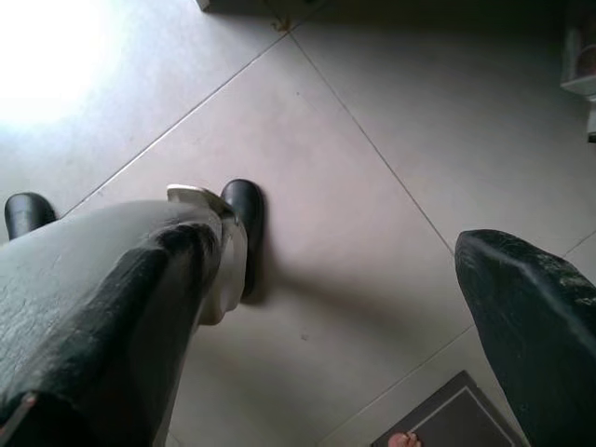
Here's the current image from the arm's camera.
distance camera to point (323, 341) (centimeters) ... 66
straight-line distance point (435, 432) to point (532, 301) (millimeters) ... 705
